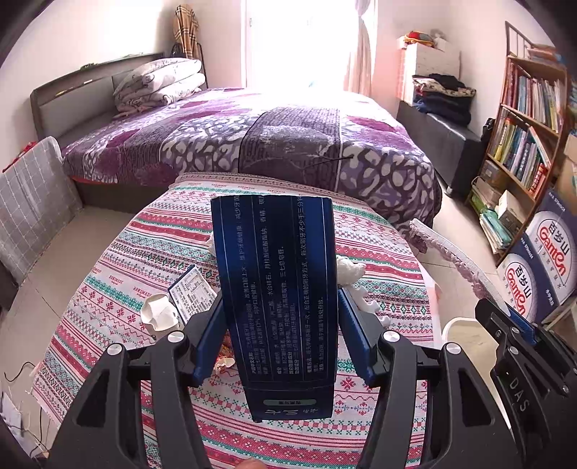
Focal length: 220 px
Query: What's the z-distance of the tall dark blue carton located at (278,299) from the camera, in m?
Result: 0.100 meters
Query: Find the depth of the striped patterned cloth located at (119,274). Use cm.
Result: 31.1 centimeters
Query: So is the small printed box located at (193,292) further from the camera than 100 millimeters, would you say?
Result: yes
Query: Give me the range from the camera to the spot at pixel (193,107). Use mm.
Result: 990 millimeters
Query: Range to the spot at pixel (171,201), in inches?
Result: 17.9 inches
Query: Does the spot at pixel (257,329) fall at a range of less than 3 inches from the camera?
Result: no
